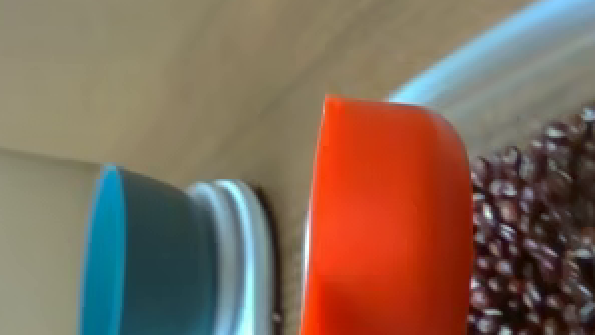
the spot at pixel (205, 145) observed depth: 63 centimeters
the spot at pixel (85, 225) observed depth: 120 centimeters
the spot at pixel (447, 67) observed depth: 17 centimeters
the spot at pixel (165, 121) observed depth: 79 centimeters
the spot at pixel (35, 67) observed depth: 83 centimeters
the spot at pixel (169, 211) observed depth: 40 centimeters
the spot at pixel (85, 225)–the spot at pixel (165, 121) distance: 49 centimeters
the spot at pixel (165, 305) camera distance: 38 centimeters
